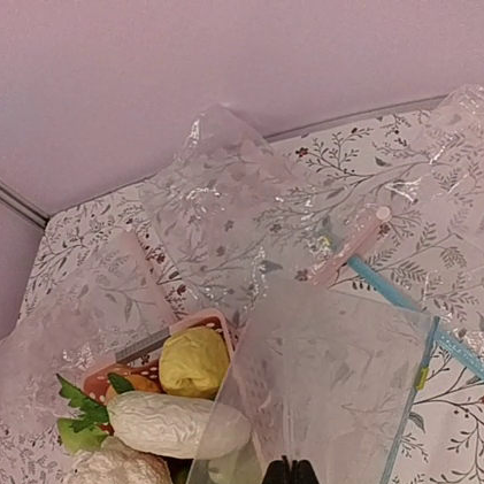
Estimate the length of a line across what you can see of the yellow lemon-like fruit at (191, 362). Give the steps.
True size ≈ 6.1 cm
Edge pixels: (160, 362), (229, 362)
Size in pixels = 229 - 160 = 69 px
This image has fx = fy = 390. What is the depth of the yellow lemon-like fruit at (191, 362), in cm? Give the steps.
Depth = focal length · true size / size in pixels = 390 · 6.1 / 69 = 34.5 cm
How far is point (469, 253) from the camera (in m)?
0.382
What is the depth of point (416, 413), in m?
0.338
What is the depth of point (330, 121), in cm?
54.6
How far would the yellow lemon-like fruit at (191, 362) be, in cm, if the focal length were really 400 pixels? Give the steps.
Depth = focal length · true size / size in pixels = 400 · 6.1 / 69 = 35.4 cm
